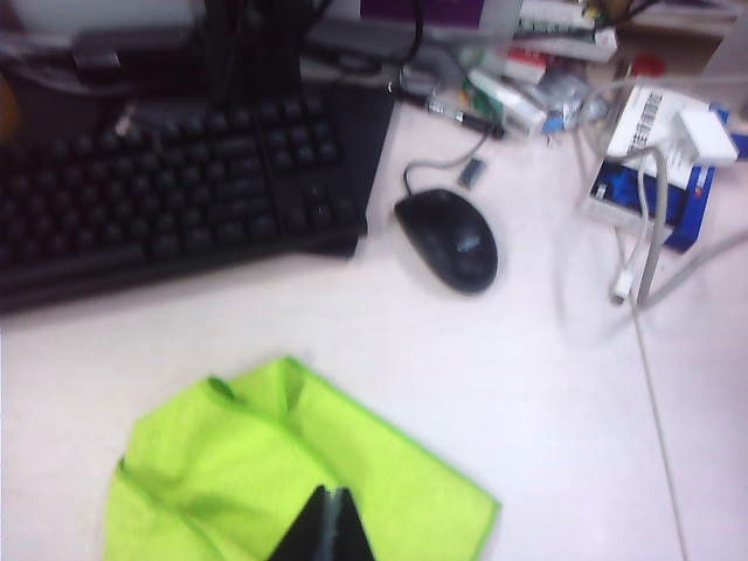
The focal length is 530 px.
Euclidean distance to the rag at pixel (x=282, y=469) from fingertips (cm) ... 25.4
